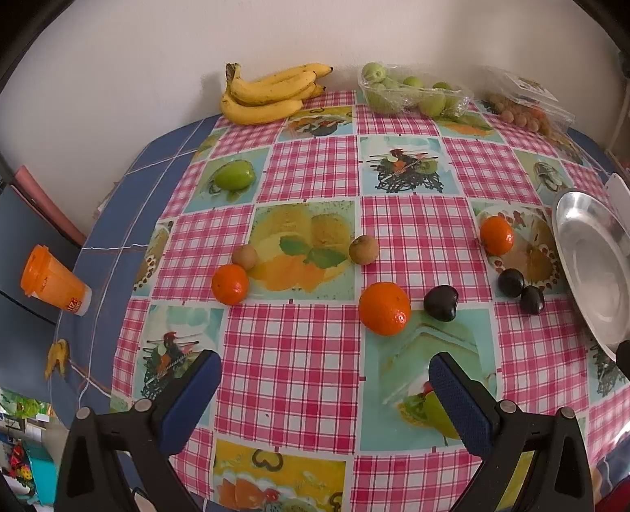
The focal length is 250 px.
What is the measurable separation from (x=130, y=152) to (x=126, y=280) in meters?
0.560

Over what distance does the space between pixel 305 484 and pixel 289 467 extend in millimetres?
20

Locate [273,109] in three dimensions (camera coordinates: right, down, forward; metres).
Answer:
(-0.074, -0.261, 0.385)

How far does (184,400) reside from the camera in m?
0.068

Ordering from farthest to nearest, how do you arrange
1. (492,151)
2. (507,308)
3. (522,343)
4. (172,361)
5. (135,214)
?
(135,214), (492,151), (172,361), (507,308), (522,343)

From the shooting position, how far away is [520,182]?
9.51 inches

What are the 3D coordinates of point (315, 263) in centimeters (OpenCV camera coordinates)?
(0.1, 0.7, 23.4)

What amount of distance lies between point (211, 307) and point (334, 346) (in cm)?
12.7

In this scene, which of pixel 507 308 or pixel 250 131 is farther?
pixel 250 131

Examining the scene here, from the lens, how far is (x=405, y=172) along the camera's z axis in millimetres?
277

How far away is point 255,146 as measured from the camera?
14.34 inches

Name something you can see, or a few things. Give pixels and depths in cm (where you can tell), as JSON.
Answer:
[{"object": "dark plum", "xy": [440, 303], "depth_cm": 17.1}, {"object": "green fruit", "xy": [234, 174], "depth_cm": 29.4}, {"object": "orange cup", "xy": [52, 283]}]

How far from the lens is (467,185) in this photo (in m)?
0.252

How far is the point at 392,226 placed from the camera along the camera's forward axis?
240 mm

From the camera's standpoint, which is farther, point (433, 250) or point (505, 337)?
point (433, 250)

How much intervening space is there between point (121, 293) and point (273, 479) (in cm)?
30.6

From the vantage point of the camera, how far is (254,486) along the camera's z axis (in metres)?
0.134

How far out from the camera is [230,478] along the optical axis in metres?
0.139
